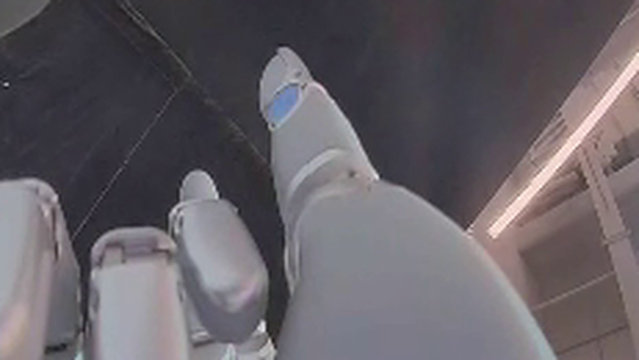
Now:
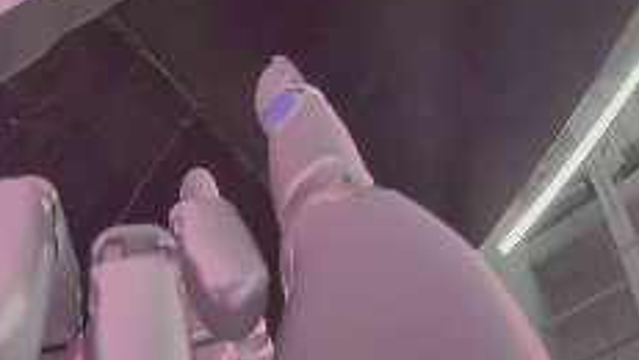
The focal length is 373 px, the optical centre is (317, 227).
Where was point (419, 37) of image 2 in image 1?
[413, 15]
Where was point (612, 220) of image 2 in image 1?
[601, 211]
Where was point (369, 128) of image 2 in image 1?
[360, 103]
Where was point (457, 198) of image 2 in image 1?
[447, 178]
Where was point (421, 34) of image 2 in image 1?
[416, 13]
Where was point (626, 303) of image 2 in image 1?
[612, 294]
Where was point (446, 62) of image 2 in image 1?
[440, 42]
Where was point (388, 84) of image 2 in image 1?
[381, 60]
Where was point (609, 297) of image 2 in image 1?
[596, 287]
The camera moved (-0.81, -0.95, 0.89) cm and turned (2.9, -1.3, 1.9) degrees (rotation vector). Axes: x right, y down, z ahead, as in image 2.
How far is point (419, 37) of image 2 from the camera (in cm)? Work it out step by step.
Match in image 1: (413, 15)
Lens distortion: too large to triangulate
Estimated depth: about 103.2 cm
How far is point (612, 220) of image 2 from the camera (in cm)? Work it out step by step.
Match in image 1: (601, 211)
Lens distortion: too large to triangulate
Estimated depth: about 213.2 cm
